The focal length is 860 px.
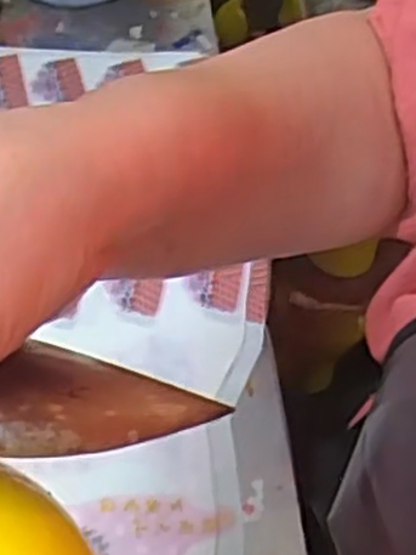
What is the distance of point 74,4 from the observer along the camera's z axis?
0.629m

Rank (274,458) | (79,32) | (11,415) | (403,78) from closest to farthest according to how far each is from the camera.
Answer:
(11,415) < (403,78) < (274,458) < (79,32)

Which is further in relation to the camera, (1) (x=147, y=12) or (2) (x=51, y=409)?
(1) (x=147, y=12)

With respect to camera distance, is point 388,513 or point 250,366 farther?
point 250,366

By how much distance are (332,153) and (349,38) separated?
5.6 centimetres

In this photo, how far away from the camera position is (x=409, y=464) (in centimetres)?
27.5

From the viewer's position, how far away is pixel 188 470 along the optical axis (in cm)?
41.7

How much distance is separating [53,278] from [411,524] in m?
0.150

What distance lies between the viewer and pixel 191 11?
632mm

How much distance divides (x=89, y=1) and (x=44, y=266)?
49.1cm

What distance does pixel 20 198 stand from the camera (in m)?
0.183

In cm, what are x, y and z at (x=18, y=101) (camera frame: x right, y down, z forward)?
(-12.8, -11.9, 57.5)

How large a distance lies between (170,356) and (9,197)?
27.9 cm

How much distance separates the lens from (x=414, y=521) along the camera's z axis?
272mm

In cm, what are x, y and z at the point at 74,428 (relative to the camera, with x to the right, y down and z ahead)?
(-2.8, 3.1, 17.8)

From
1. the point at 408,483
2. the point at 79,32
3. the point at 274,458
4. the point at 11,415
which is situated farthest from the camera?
the point at 79,32

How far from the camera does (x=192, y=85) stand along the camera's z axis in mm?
252

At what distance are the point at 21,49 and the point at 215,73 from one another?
35.1cm

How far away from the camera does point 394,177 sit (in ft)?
1.144

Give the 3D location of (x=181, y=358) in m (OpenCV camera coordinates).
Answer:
(-0.014, 0.043, 0.455)

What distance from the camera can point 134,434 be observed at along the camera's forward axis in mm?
183

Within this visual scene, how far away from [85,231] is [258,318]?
0.926 feet

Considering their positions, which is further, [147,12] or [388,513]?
[147,12]
